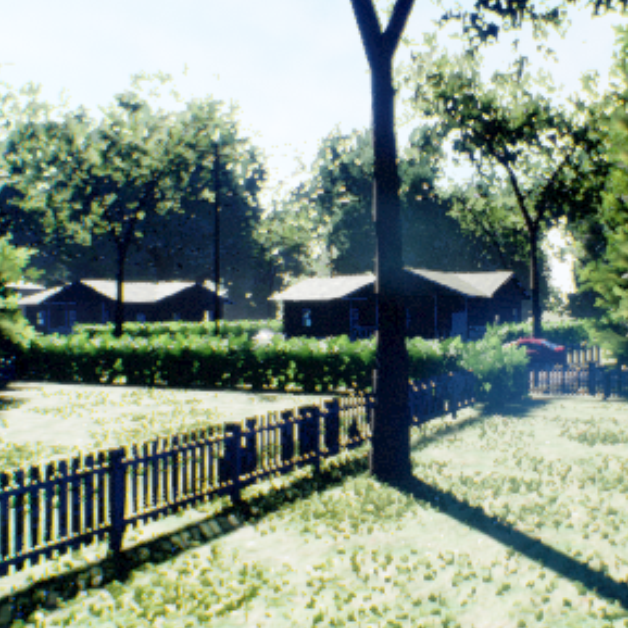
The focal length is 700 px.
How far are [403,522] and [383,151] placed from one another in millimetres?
7119

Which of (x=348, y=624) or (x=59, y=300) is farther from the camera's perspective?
(x=59, y=300)

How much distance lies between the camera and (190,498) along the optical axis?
37.9 feet

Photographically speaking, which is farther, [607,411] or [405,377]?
[607,411]

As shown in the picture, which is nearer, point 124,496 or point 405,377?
point 124,496

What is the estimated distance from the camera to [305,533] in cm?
1050

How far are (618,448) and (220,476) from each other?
9.08m

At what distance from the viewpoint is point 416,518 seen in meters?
10.8

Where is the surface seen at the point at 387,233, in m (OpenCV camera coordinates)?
(1.51, -1.57, 13.61)

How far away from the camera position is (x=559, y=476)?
509 inches

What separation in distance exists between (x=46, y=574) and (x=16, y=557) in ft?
1.83

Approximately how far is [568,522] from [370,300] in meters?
52.1

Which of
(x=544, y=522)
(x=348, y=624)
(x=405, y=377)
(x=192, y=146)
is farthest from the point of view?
(x=192, y=146)

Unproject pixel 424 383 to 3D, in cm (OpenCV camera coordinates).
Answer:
(315, 194, 1911)

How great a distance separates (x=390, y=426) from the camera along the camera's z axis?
44.0 feet

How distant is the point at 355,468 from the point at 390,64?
8265 millimetres

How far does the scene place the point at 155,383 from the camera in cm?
3454

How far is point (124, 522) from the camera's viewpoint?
10.5 meters

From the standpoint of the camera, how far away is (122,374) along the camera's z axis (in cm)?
3506

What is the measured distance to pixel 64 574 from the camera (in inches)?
375

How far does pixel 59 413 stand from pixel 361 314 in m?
39.9

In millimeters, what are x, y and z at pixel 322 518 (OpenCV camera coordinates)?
(212, 3139, 10921)

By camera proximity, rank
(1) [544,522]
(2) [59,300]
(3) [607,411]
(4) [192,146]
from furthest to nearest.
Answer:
1. (2) [59,300]
2. (4) [192,146]
3. (3) [607,411]
4. (1) [544,522]
